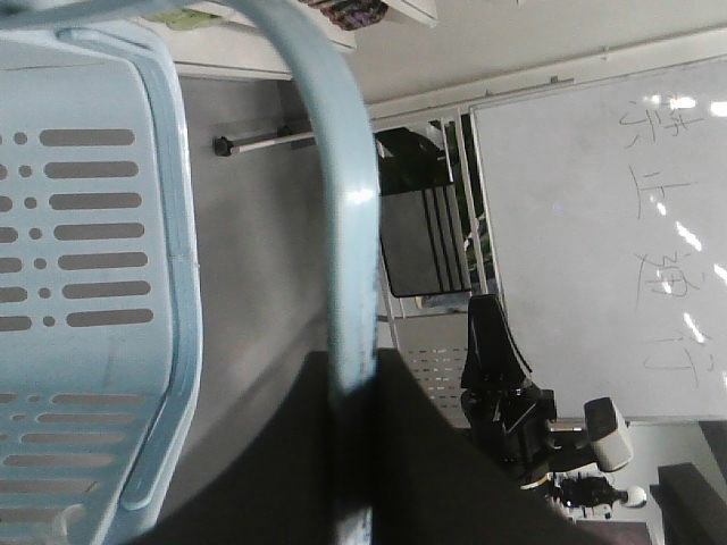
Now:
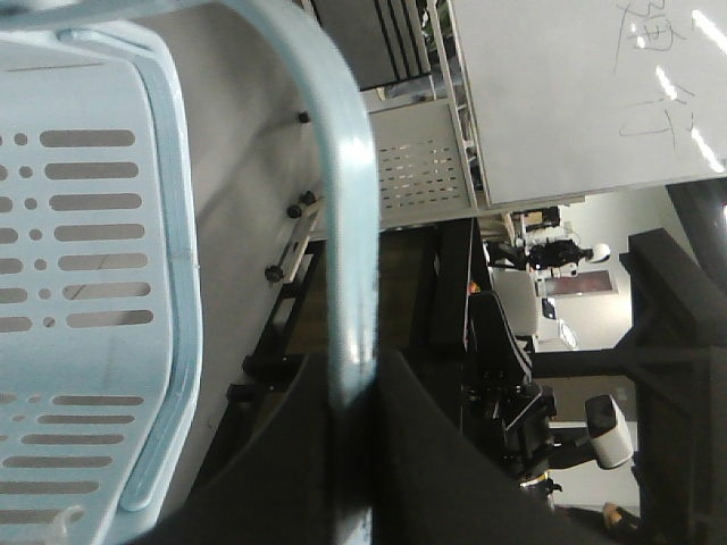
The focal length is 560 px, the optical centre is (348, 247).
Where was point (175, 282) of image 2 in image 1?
moved
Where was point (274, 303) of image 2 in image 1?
hidden
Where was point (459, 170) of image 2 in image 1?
hidden
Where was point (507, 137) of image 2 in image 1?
[538, 355]
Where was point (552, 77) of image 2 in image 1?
[579, 307]
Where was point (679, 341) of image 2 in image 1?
out of view
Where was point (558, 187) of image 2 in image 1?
hidden
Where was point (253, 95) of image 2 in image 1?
[312, 289]
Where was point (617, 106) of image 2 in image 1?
[640, 339]
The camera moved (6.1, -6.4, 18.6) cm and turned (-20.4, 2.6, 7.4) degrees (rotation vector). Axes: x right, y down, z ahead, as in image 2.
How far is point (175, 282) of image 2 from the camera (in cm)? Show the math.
Match in image 1: it moved, so can't triangulate
Depth ≈ 31.0 cm
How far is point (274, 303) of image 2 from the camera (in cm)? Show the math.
Match in image 1: hidden, so can't triangulate
Depth ≈ 201.7 cm
